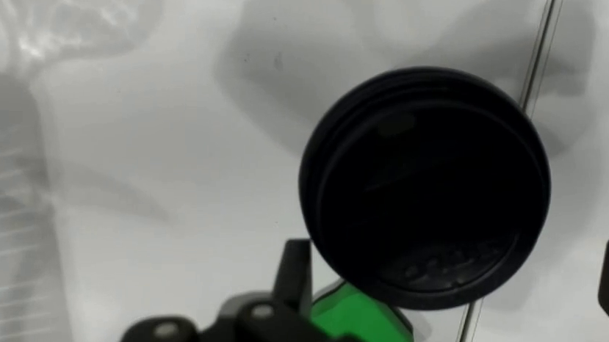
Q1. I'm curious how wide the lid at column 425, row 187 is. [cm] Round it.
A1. 8 centimeters

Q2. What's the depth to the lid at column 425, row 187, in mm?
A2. 160 millimeters

